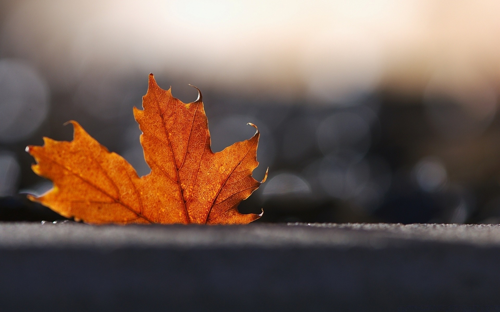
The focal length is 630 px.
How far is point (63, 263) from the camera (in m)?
0.159
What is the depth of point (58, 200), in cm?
22.8
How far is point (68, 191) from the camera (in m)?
0.231
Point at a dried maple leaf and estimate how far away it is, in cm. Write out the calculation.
Pixel: (169, 178)
Edge pixels: (35, 172), (257, 164)
Span in the image = √((257 − 35)² + (172 − 164)²) = 222 px
Physical span ≈ 8.5 cm
Depth = focal length × physical span ÷ span in the image = 630 × 8.5 ÷ 222 = 24.1 cm
